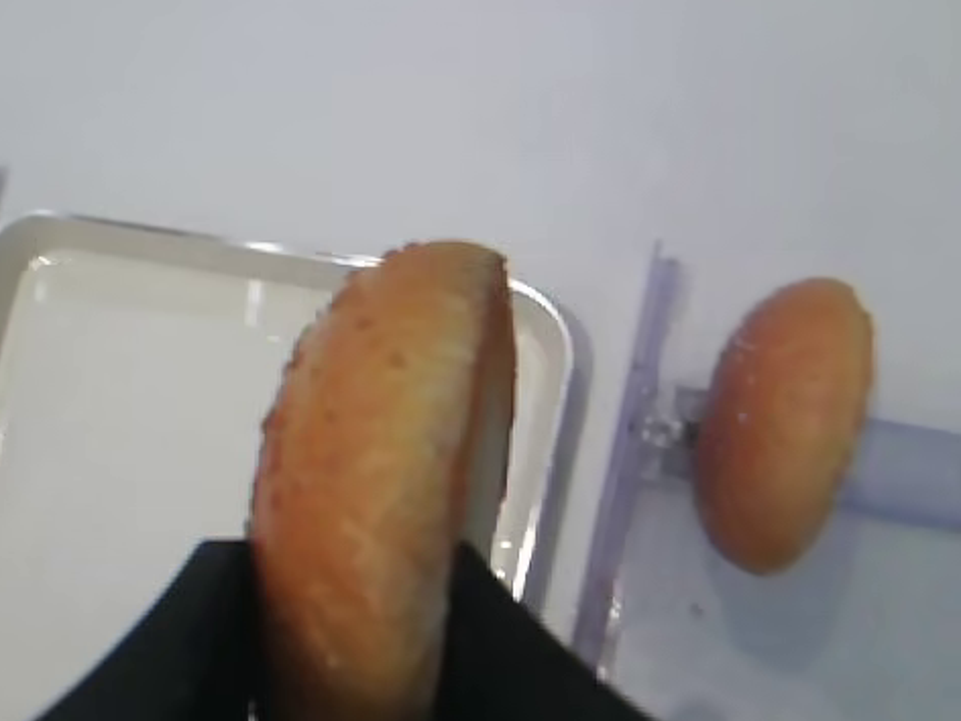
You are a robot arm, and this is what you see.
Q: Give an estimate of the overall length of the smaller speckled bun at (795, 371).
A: 8.7 cm
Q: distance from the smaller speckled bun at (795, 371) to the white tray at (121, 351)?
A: 26.6 cm
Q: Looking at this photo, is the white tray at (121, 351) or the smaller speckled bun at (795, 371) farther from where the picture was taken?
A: The white tray
